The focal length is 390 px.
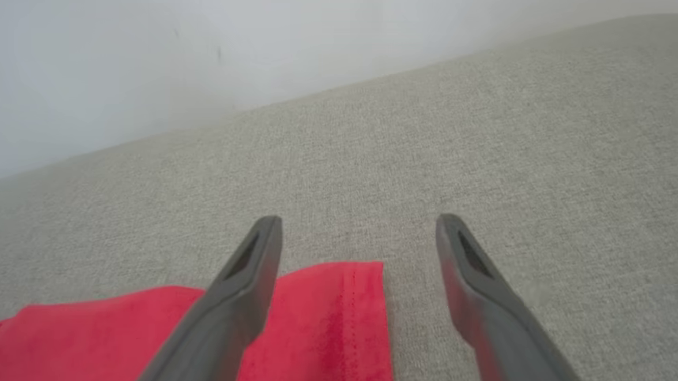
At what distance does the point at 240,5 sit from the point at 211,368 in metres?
0.394

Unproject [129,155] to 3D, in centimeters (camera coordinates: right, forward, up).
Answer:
(-14.3, 27.7, 2.4)

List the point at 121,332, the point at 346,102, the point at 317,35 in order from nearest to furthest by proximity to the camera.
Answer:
1. the point at 121,332
2. the point at 346,102
3. the point at 317,35

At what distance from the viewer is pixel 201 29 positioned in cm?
40.6

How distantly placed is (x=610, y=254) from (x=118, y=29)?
459 millimetres

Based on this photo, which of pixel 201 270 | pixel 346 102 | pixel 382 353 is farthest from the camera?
pixel 346 102

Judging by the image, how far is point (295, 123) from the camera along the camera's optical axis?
26.0 centimetres

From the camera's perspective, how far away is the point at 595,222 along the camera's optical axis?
15.9cm

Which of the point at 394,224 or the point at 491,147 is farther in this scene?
the point at 491,147

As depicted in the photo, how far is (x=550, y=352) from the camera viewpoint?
0.063 m

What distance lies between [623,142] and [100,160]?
32.7 centimetres

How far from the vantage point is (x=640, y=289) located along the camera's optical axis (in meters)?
0.136

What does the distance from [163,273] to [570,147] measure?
0.211m

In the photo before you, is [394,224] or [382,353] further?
[394,224]

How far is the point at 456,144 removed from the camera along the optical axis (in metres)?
0.211

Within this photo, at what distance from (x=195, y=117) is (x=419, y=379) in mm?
424

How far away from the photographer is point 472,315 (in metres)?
0.075

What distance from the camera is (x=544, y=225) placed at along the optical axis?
0.163 meters

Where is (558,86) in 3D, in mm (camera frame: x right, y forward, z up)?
(138, 232, 66)

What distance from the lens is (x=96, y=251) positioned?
0.691 ft

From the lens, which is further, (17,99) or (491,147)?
(17,99)

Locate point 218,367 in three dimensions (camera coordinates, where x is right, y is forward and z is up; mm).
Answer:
(-21, 70, -31)
